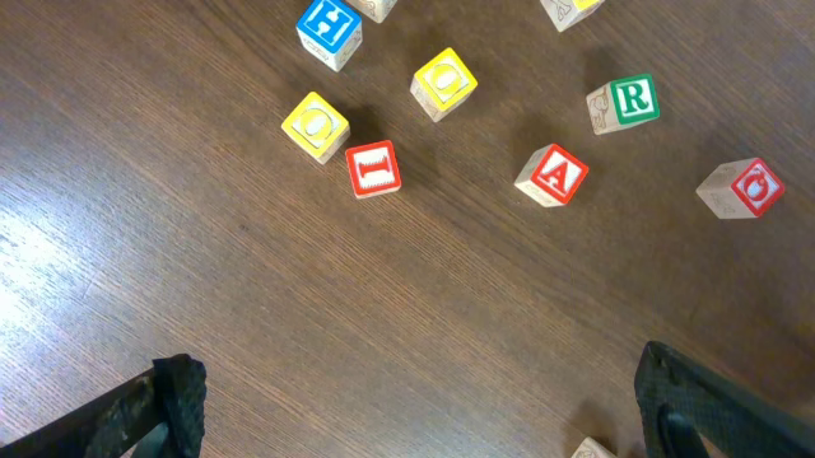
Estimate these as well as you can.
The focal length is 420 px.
How far is the cube @ <743, 188> from where the fingertips are?
A) 22.7 inches
B) 11.7 inches
B
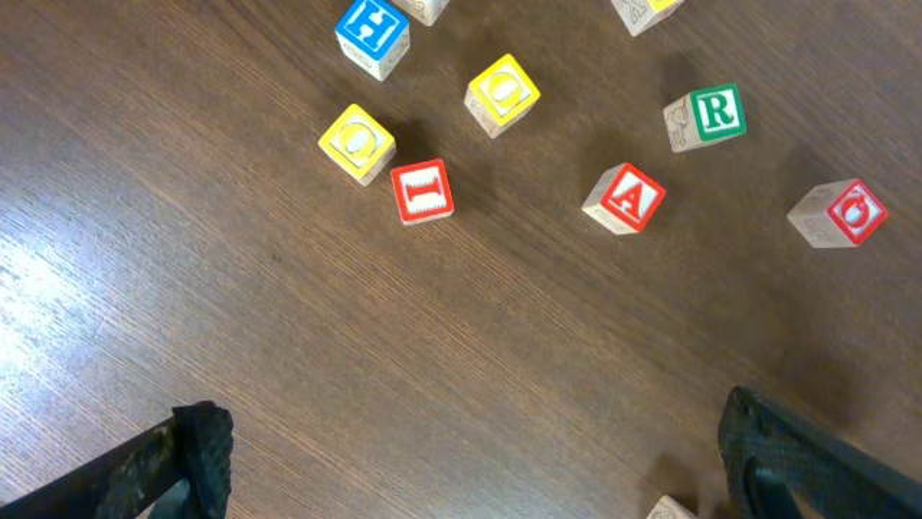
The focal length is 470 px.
How far is the cube @ <840, 214> from where the fingertips are?
A) 11.7 inches
B) 5.7 inches
A
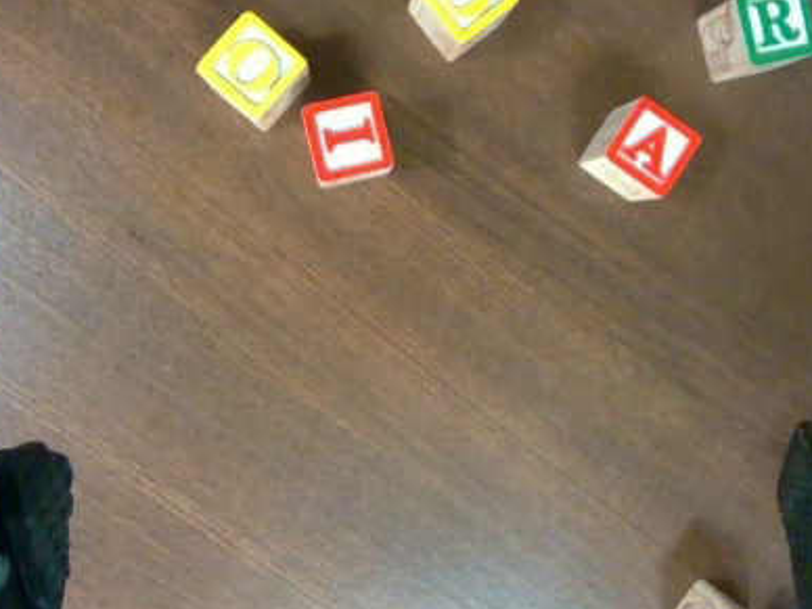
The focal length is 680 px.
How far is the cube @ <461, 3> from where the fingertips are?
A) 8.2 inches
B) 12.5 inches
A
